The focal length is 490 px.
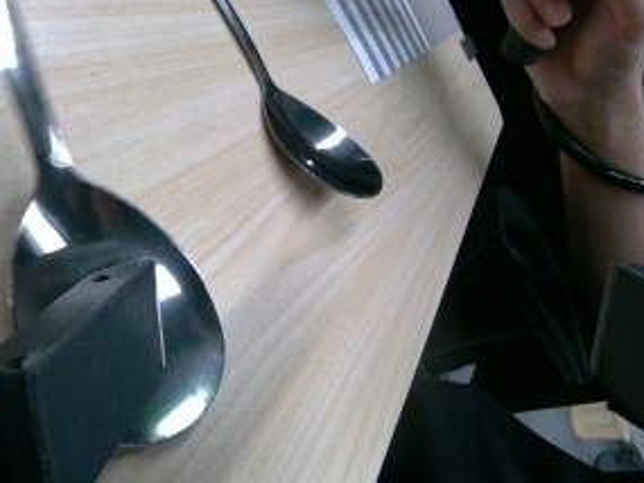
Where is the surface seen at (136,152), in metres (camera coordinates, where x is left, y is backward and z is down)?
(0.044, -0.118, -0.021)

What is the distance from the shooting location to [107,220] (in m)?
0.091

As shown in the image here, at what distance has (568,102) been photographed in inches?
12.23

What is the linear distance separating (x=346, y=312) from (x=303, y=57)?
107mm

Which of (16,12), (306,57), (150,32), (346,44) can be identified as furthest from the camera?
(346,44)

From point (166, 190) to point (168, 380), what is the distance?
49 millimetres

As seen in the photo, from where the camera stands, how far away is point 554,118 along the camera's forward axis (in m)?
0.331

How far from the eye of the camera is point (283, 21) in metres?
0.199

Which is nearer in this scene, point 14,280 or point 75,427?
point 75,427

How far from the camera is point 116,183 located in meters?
0.111

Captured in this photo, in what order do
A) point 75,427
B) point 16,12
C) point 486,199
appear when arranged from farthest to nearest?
point 486,199 → point 16,12 → point 75,427

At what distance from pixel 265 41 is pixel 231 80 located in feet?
0.112

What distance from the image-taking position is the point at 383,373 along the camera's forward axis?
0.167 meters

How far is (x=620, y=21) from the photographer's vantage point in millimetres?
256

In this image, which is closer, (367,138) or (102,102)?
(102,102)

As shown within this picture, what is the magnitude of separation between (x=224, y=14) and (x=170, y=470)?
0.140 meters

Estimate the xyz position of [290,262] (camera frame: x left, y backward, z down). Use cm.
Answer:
(0.9, -14.9, 0.7)

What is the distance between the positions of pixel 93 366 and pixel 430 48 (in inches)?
14.08

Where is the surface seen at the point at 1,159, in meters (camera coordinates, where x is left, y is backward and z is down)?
(0.060, -0.093, -0.015)

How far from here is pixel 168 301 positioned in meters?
0.097

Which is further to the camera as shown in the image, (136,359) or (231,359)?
(231,359)

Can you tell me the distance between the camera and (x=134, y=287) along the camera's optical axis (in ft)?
0.261

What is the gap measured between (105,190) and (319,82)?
0.132 m
